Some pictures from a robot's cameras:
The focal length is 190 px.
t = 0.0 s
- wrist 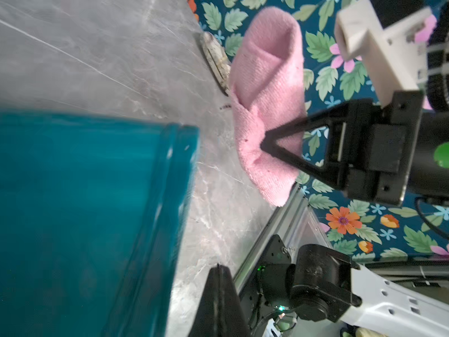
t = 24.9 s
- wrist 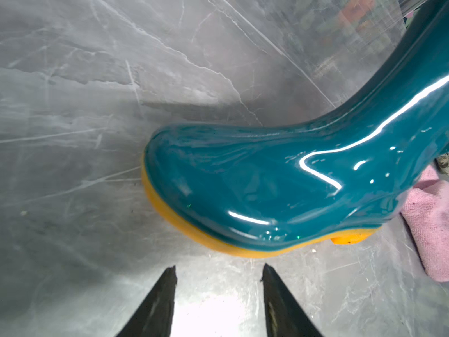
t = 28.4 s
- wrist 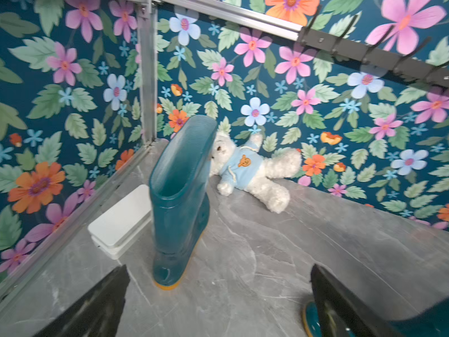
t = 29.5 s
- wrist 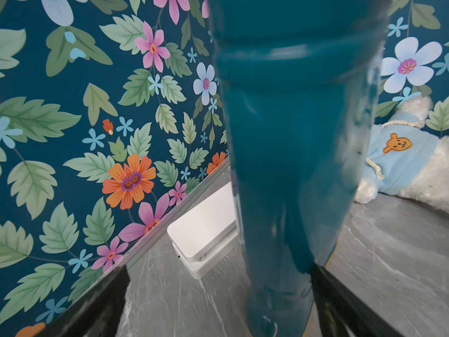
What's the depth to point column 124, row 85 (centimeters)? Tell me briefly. The depth is 29.8 cm.
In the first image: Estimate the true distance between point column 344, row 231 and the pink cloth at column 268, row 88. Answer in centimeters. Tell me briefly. Estimated: 58.8 cm.
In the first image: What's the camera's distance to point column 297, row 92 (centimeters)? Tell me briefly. 17.4 cm or so.
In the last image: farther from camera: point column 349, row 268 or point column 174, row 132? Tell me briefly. Point column 174, row 132, I'd say.
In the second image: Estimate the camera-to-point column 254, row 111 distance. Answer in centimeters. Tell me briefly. Around 21.1 cm.
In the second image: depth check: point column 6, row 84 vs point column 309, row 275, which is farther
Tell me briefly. Point column 309, row 275, it's more distant.
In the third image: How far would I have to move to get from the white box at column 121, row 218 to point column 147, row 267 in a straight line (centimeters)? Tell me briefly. The distance is about 10.7 cm.
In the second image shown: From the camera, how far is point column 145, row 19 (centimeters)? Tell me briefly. Roughly 17.5 cm from the viewpoint.
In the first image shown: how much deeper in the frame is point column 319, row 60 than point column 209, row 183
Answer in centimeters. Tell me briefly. About 12.0 cm.
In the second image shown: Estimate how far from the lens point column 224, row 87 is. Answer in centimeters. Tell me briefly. Its depth is about 19.9 cm.
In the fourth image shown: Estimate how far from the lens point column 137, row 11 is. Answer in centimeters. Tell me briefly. Approximately 29.2 cm.
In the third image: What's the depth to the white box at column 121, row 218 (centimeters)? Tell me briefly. It's about 38.2 cm away.
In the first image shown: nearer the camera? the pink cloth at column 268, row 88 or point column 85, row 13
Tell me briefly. The closer one is the pink cloth at column 268, row 88.
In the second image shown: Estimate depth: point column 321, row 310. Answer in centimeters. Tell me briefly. Close to 19.9 cm.
